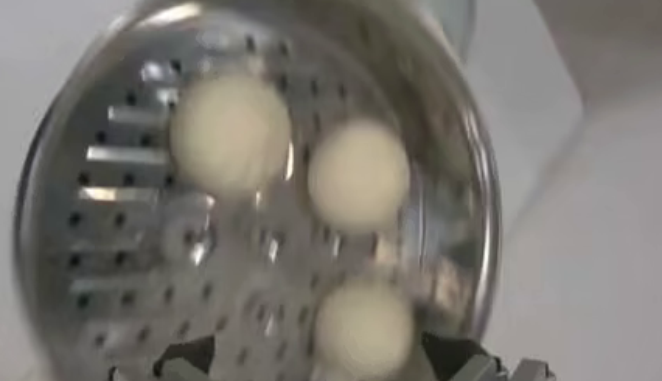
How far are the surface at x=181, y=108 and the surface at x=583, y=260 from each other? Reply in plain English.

Taking depth into account, the surface at x=181, y=108 and the surface at x=583, y=260 are 49.8cm apart.

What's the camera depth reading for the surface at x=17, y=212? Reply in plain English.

The surface at x=17, y=212 is at a depth of 24.7cm.

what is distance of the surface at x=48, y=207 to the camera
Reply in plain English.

The distance between the camera and the surface at x=48, y=207 comes out to 26.6cm.

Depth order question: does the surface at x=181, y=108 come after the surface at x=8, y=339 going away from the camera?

no

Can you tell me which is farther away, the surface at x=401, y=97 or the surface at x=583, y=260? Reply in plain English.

In terms of distance to the camera, between the surface at x=401, y=97 and the surface at x=583, y=260 the larger belongs to the surface at x=583, y=260.

